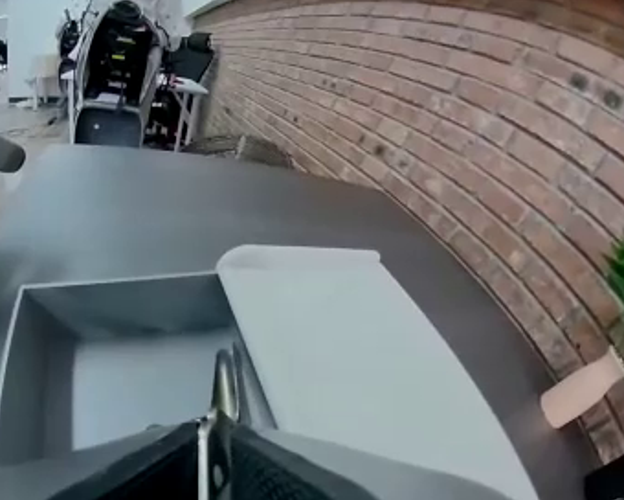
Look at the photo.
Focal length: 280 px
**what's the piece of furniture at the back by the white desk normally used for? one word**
sitting

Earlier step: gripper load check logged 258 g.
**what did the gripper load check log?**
258 g

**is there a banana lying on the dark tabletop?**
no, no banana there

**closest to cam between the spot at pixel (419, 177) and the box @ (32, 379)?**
box @ (32, 379)

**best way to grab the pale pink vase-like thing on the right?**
gently, around its body

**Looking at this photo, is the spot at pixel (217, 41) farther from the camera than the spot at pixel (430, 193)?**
yep

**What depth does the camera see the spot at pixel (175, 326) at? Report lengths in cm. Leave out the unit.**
17

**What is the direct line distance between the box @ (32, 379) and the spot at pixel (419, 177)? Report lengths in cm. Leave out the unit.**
81

